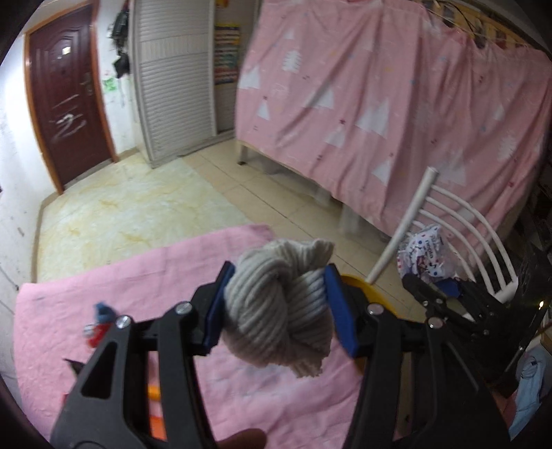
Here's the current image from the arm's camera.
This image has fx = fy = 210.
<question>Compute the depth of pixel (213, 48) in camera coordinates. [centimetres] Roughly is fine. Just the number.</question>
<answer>144</answer>
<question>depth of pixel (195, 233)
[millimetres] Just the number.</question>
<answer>1283</answer>
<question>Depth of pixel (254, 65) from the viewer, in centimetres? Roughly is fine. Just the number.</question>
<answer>126</answer>
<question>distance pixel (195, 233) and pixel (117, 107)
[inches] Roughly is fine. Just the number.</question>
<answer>69</answer>
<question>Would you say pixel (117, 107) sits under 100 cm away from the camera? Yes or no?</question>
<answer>no</answer>
